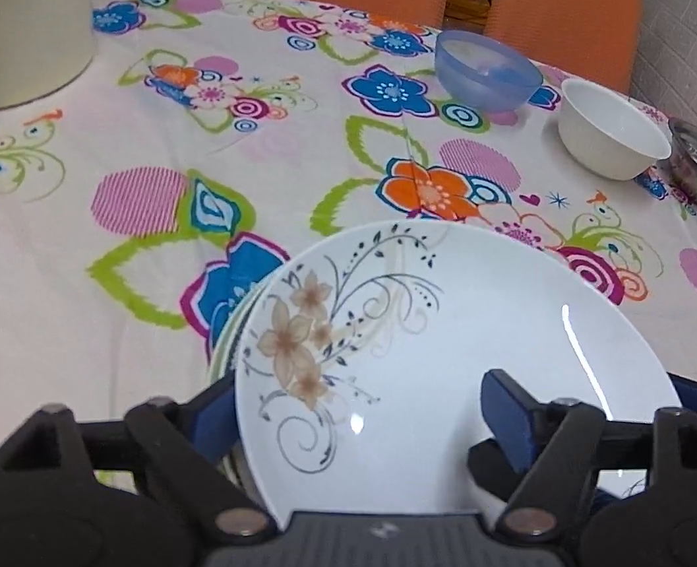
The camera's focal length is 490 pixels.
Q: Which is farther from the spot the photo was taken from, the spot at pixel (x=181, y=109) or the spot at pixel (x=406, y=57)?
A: the spot at pixel (x=406, y=57)
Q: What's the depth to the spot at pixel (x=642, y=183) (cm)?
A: 39.5 cm
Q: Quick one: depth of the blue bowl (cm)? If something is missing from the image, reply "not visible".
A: 35.2 cm
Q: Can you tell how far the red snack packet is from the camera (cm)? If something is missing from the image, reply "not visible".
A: not visible
